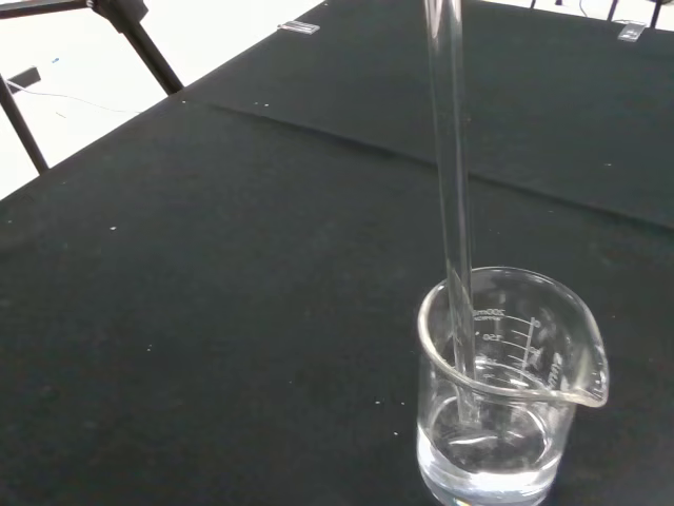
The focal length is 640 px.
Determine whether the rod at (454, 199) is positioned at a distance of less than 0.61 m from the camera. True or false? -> True
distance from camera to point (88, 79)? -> 2.215 m
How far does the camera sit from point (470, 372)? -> 0.306 m
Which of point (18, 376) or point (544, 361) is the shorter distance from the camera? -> Point (544, 361)
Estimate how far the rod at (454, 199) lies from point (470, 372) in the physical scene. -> 0.191 m
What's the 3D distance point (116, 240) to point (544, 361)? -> 0.307 m
